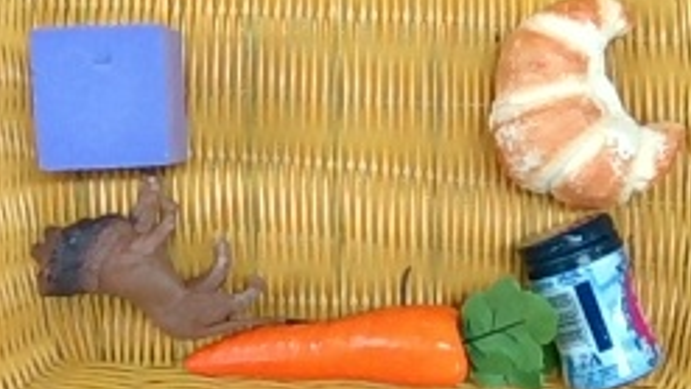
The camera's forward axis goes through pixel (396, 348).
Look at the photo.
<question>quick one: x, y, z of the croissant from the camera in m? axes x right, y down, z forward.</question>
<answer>[0.081, -0.093, 0.500]</answer>
